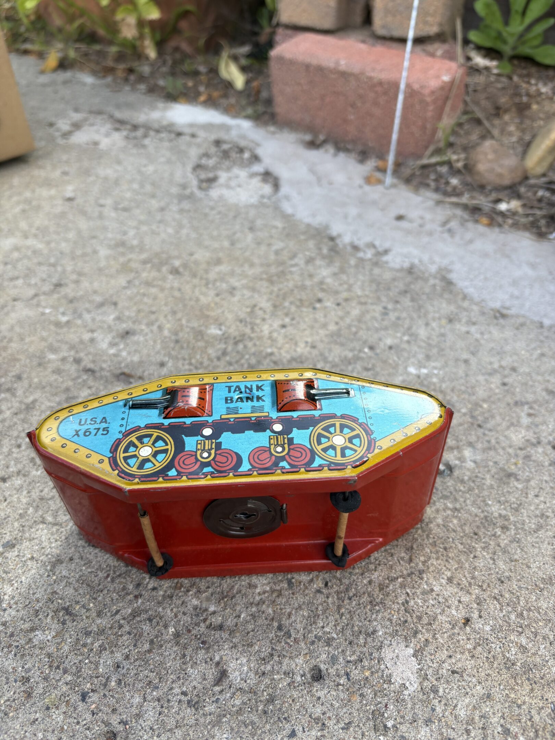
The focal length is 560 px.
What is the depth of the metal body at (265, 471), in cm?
22.1
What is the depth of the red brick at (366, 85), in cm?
61.4
